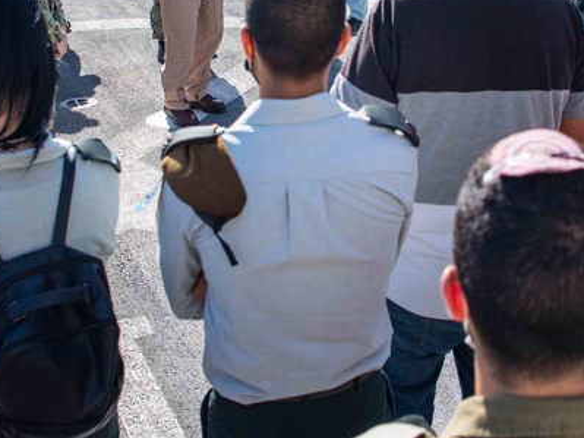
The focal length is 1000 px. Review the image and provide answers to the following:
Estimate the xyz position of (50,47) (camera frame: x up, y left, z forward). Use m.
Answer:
(0.46, 0.64, 2.65)

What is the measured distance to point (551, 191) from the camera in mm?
1410

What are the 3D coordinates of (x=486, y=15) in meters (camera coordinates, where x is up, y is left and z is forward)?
(0.59, -0.57, 2.85)

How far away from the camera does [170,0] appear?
6.39 meters

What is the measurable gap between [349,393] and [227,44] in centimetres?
584

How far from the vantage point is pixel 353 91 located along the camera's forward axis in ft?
9.81

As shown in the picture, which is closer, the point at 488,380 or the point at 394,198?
the point at 488,380

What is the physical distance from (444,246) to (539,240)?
1610mm

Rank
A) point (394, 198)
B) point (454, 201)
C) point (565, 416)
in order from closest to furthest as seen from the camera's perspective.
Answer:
point (565, 416)
point (394, 198)
point (454, 201)

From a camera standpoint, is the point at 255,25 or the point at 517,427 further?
the point at 255,25

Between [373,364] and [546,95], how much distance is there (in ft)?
3.26

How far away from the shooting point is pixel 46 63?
8.50 ft

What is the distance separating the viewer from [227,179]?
2.21m

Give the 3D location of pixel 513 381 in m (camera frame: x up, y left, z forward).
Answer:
(-0.23, -0.31, 1.44)

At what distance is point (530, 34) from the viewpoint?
2.87m

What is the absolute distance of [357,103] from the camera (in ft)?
9.77

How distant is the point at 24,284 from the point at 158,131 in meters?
4.20

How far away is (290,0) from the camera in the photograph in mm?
2408

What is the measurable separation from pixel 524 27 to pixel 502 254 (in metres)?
1.62

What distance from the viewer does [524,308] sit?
55.6 inches

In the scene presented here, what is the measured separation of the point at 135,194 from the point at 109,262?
0.77 meters

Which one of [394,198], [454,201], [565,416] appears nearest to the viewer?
[565,416]

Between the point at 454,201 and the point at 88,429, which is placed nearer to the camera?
the point at 88,429
